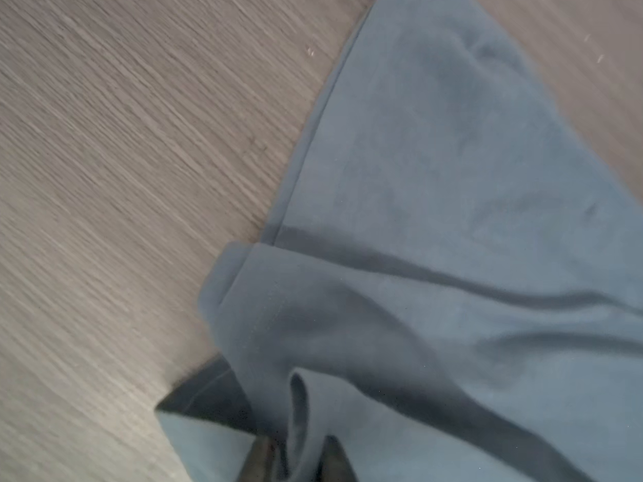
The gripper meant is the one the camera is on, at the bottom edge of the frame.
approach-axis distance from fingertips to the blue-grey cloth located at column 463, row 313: 9.4 cm
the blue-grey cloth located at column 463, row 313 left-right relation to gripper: right
